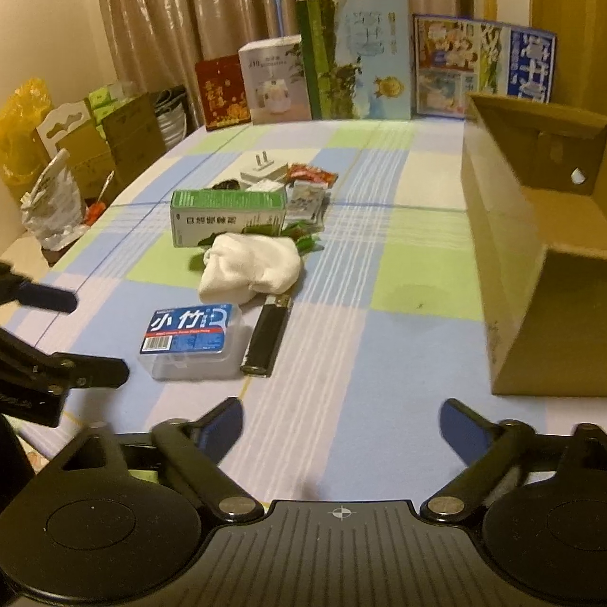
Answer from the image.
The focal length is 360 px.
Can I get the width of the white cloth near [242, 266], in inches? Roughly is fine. Maybe 3in.
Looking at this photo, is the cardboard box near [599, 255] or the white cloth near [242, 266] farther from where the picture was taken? I'd go with the white cloth.
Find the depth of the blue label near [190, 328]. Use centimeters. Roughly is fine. That's 26cm.
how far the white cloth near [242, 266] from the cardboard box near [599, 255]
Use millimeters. My estimate is 265mm.
